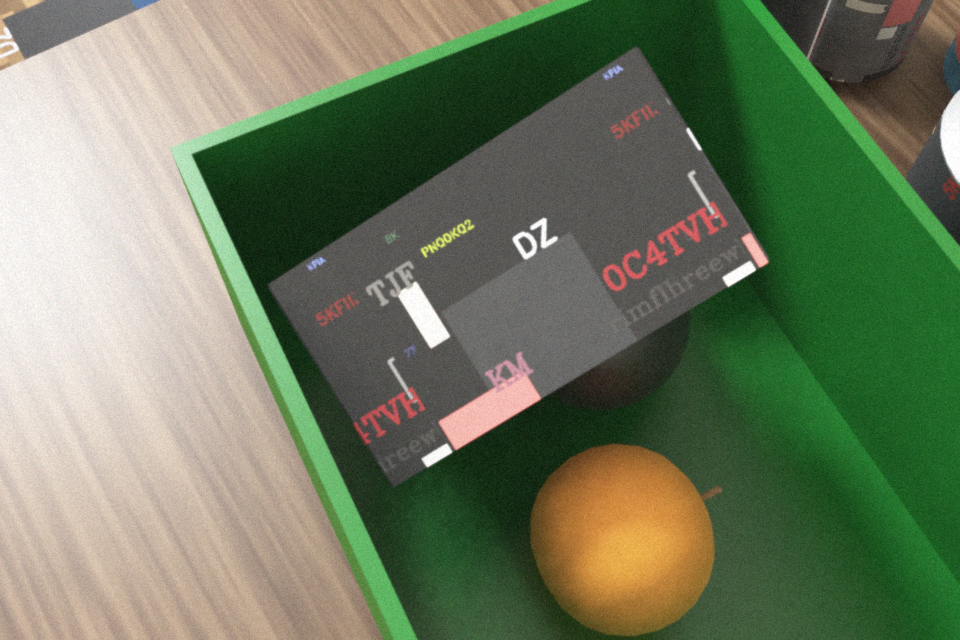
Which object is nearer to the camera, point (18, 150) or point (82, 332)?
point (82, 332)

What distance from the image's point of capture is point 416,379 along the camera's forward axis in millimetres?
333

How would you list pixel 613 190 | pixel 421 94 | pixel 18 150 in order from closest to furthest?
pixel 613 190
pixel 421 94
pixel 18 150

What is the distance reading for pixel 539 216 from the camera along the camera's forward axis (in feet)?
1.064

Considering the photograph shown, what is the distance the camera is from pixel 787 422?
0.439m

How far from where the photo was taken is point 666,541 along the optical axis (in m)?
0.355

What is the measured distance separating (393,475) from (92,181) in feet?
0.782

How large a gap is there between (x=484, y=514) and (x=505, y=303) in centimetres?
12.2

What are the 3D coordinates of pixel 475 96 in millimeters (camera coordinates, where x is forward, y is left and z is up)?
(399, 2, 79)

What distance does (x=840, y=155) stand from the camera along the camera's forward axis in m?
0.368

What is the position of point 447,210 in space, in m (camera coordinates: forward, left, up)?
(0.327, 0.009, 0.032)

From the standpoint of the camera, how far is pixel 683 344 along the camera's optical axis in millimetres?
408

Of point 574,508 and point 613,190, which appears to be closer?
point 613,190

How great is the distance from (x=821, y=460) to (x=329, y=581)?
0.191 metres

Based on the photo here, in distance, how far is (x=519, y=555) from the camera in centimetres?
41.5

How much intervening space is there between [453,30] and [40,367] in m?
0.240

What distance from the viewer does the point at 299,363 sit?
450mm
